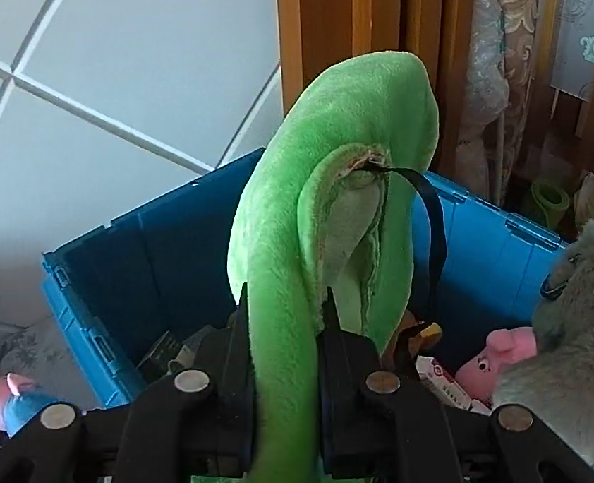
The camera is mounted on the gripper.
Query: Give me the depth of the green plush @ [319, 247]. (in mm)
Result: 103mm.
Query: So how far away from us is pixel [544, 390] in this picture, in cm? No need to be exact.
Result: 14cm.
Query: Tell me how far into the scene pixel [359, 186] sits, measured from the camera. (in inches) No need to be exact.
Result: 5in.
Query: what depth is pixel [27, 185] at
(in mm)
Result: 575mm.
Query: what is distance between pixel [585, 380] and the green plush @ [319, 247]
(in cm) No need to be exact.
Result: 12cm.
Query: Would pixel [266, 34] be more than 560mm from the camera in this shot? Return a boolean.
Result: True
